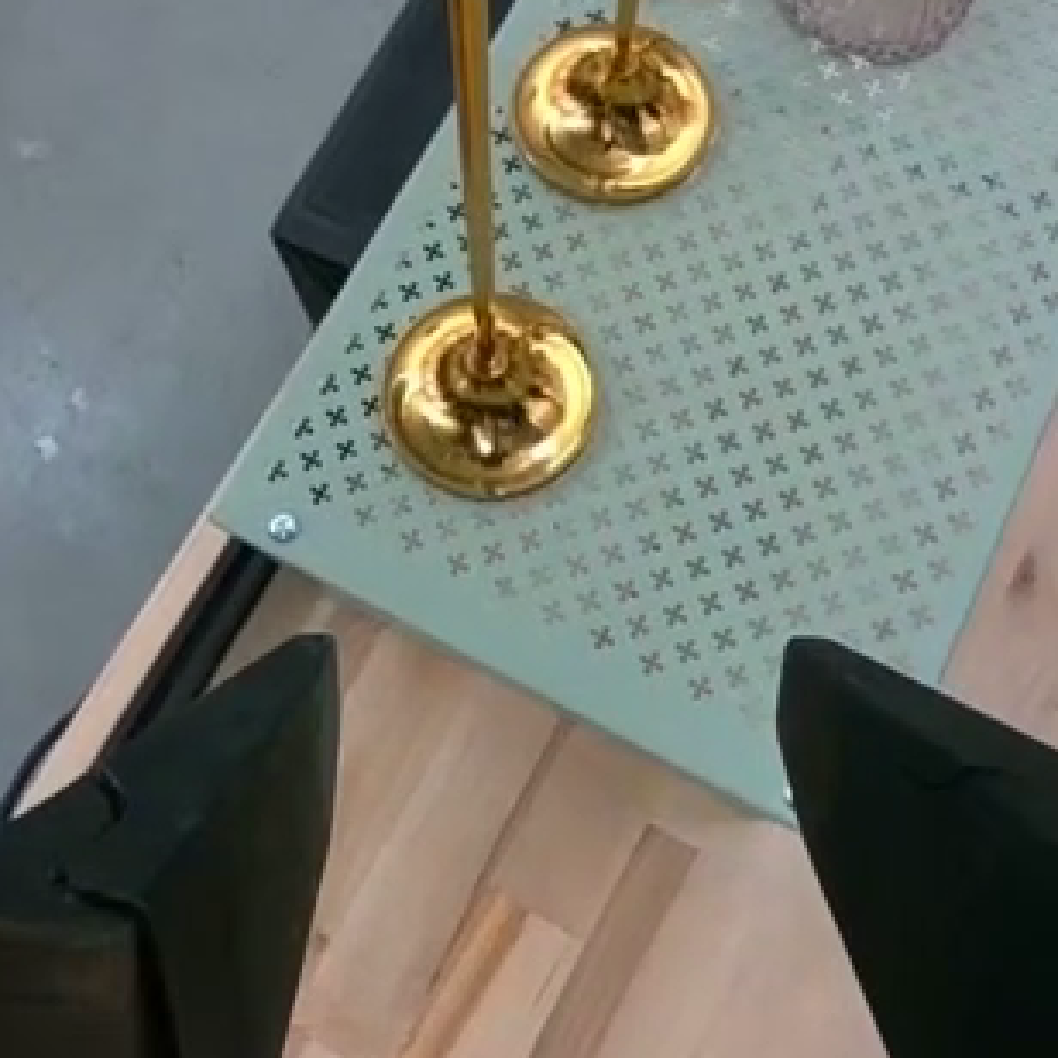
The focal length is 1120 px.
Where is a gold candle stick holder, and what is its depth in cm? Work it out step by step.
Position in the image: (609, 94)
Opposite edges: (559, 39), (697, 162)
Size in pixels = sqrt((697 - 559)**2 + (162 - 39)**2) = 185 px
Actual size ~ 6.2 cm
Distance = focal length * actual size / size in pixels = 1120 * 6.2 / 185 = 37.5 cm
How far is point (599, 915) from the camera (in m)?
0.437
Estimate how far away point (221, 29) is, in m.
1.524
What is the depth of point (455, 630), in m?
0.334
